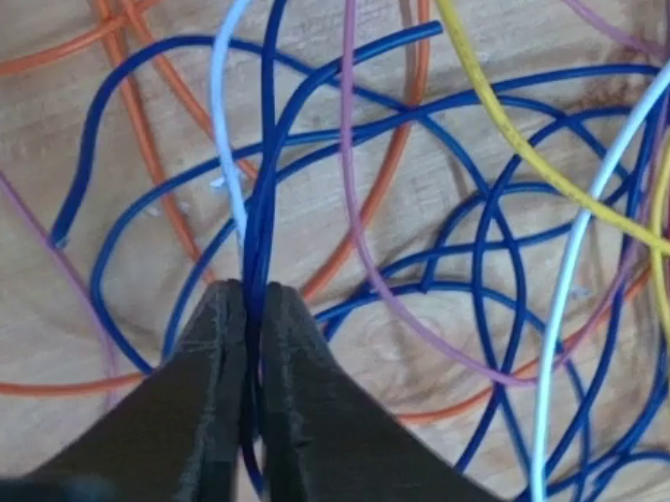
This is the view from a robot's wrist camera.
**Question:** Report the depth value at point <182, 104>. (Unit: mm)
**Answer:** 162 millimeters

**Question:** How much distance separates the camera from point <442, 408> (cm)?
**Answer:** 20.3 centimeters

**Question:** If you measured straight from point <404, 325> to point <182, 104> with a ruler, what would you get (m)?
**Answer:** 0.064 meters

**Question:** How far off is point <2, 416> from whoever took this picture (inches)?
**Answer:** 6.9 inches

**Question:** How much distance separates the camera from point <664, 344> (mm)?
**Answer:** 214 millimeters

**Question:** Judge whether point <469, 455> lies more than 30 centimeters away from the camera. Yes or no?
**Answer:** no

